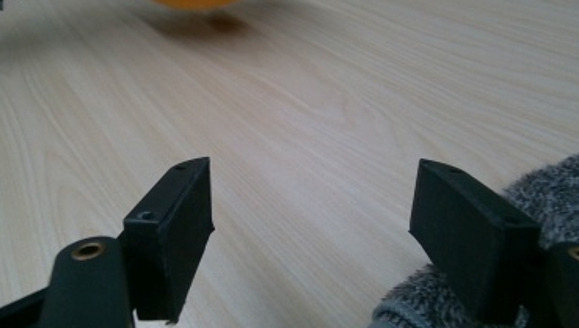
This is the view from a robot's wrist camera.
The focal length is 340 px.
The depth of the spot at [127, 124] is 24 centimeters.
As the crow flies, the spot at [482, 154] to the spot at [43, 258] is 25 centimeters.
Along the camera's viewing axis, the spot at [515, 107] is 22 centimeters out.
